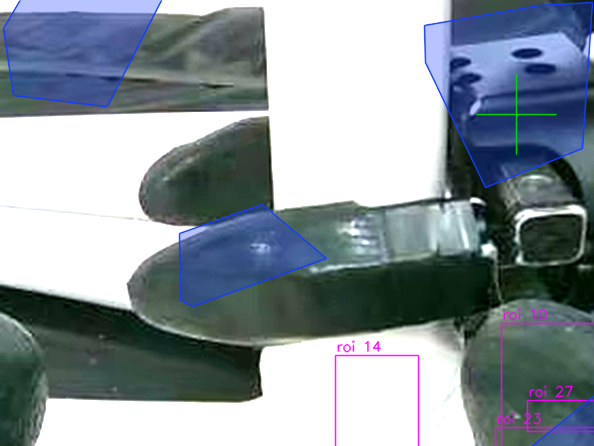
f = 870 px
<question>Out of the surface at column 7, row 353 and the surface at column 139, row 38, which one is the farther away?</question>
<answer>The surface at column 139, row 38.</answer>
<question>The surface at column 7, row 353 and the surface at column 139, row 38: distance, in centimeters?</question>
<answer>57.2 cm.</answer>
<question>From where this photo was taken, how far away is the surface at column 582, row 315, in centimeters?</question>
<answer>9.5 cm.</answer>
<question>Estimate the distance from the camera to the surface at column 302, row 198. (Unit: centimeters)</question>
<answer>18.1 cm.</answer>
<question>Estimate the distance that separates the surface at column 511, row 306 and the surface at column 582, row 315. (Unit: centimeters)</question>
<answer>1.0 cm.</answer>
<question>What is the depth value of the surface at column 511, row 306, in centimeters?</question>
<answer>10.3 cm.</answer>
